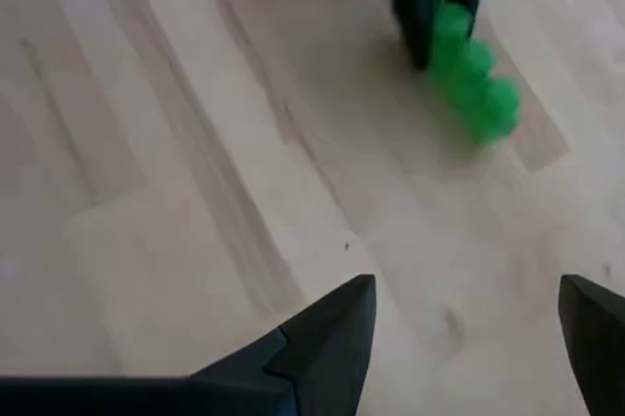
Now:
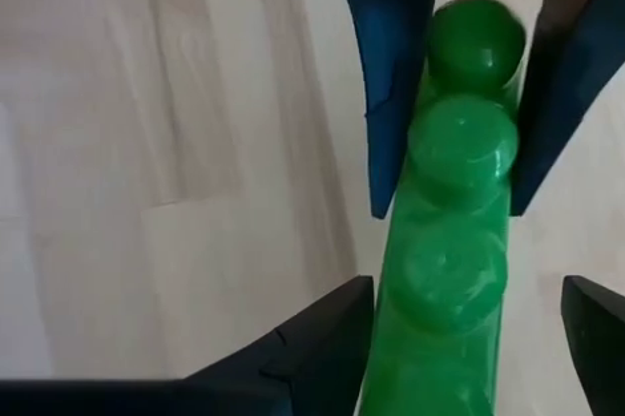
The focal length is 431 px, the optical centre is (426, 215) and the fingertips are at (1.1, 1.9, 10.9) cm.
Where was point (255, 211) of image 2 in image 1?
[166, 202]
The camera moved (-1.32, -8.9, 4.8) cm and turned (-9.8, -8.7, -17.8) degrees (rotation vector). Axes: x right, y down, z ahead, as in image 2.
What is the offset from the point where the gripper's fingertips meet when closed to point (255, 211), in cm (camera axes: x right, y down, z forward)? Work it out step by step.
Match in image 1: (166, 202)
Lens distortion: small
With the camera's turn undone = (166, 202) rotated by (9.8, 8.7, 17.8) degrees = (267, 65)
Disparity in y = 65 − 211 = -146 px
Pixels from centre = 65 − 215 = -150 px
Depth = (focal length × move down − pixels from centre × move ahead) ÷ disparity = (431 × (-8.9) − (-150) × 4.8) ÷ (-146) = (-3835.9 − (-720)) ÷ (-146) = -3115.9 ÷ (-146) = 21.3 cm
Right of the camera = (x − centre x) × depth ÷ focal length = (255 − 426) × 21.3 ÷ 431 = -8.5 cm
Down from the camera = (y − centre y) × depth ÷ focal length = (211 − 215) × 21.3 ÷ 431 = -0.2 cm
From the fingertips = (right, down, depth) − fingertips = (-8.5, -0.2, 21.3) − (1.1, 1.9, 10.9) = (-9.6, -2.1, 10.4) cm
Between the fingers? no
